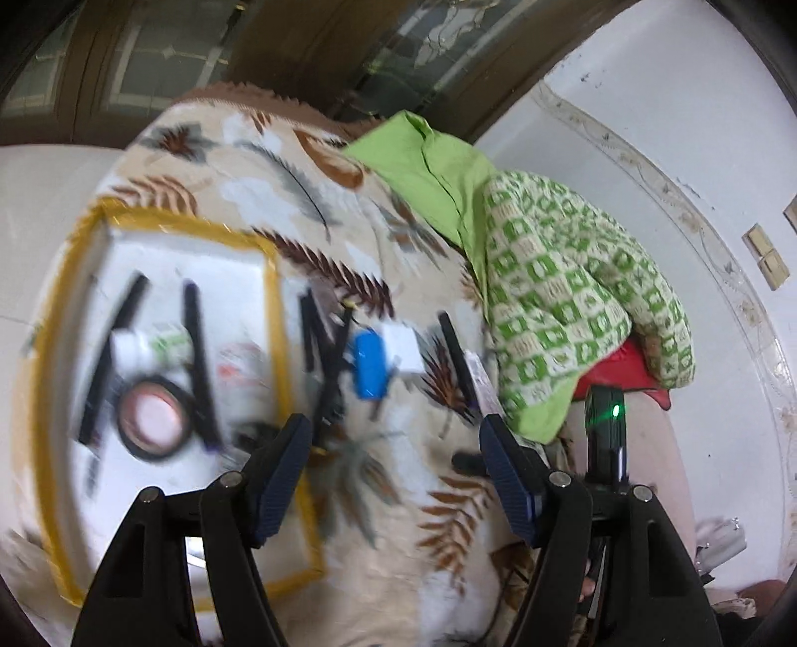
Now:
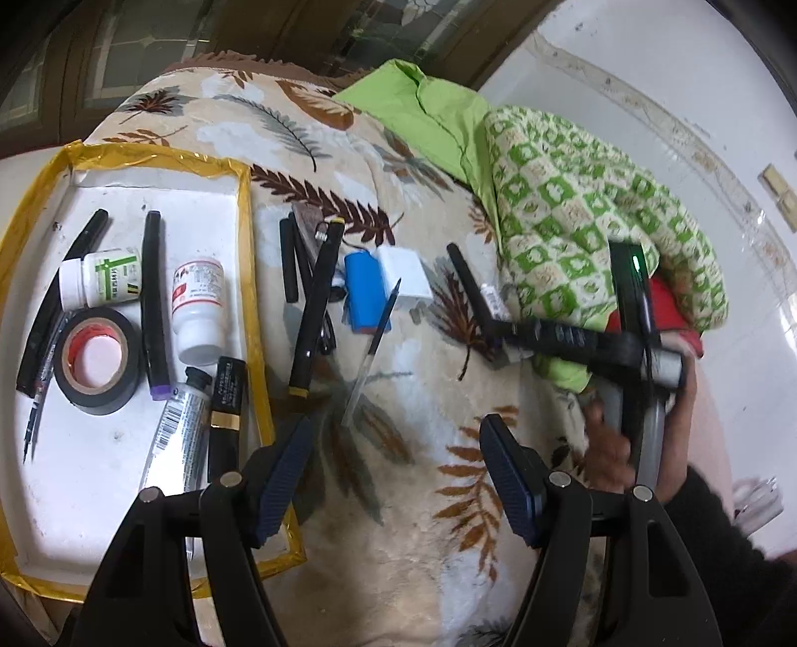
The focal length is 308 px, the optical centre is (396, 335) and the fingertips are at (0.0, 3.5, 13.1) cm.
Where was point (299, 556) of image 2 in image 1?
[318, 570]
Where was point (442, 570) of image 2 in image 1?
[421, 585]
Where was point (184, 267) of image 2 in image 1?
[228, 347]
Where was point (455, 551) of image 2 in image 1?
[431, 571]
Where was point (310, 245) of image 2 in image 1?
[326, 323]
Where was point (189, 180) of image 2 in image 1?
[219, 249]
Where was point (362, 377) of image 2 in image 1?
[365, 437]
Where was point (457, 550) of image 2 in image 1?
[433, 570]
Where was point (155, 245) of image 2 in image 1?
[196, 319]
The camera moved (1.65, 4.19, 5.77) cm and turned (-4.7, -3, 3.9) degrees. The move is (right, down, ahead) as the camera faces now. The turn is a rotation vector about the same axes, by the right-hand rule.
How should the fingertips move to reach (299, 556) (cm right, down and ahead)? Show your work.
In image 1: (318, 570)
Lens distortion: too large to triangulate
Estimated depth: about 11.6 cm
Right of the camera: about -4.7 cm
Down from the camera: about 10.7 cm
From the fingertips = (right, down, depth) - fingertips = (-4.7, 10.7, 11.6) - (0.0, 3.5, 13.1) = (-4.7, 7.2, -1.5) cm
Between the fingers? no
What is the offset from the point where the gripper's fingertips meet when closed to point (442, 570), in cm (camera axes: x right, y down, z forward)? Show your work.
In image 1: (421, 585)
Lens distortion: too large to triangulate
Estimated depth: about 16.2 cm
Right of the camera: about 3.1 cm
Down from the camera: about 15.9 cm
From the fingertips = (right, down, depth) - fingertips = (3.1, 15.9, 16.2) - (0.0, 3.5, 13.1) = (3.1, 12.4, 3.1) cm
Between the fingers? no
